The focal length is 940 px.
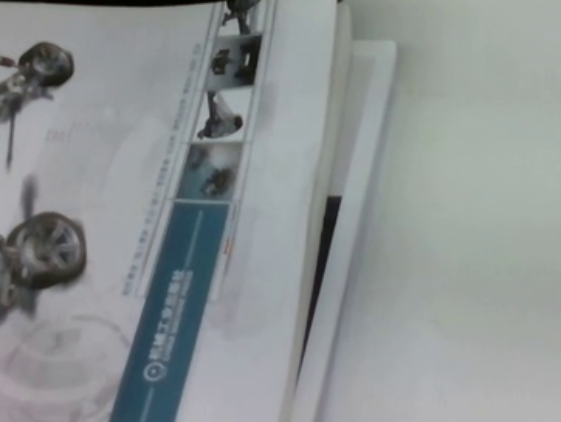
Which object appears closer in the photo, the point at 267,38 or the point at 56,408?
the point at 56,408

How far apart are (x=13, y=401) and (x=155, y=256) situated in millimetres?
64

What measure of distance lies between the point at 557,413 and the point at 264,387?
3.92 inches

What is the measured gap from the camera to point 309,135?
1.126ft

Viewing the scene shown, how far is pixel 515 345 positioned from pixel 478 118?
104 millimetres

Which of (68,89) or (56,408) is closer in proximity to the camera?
(56,408)

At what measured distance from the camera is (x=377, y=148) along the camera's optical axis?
0.372 metres

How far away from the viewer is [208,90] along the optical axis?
1.194ft

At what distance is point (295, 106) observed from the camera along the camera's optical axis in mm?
350

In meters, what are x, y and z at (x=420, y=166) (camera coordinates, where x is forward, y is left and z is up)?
(0.378, -0.057, 0.018)

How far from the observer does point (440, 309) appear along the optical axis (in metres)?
0.341

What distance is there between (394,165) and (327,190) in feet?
0.140

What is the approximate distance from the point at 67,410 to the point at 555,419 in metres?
0.158

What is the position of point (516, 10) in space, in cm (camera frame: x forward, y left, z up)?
(42.1, -10.8, 9.2)

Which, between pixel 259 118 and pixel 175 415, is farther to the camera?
pixel 259 118

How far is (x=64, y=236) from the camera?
1.114 feet

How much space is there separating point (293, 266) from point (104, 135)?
0.314 ft

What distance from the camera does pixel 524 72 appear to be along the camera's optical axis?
1.306ft

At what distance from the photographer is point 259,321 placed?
1.017ft

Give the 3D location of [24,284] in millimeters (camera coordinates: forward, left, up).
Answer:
(331, 87, -25)

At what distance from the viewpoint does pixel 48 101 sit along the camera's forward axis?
0.377m
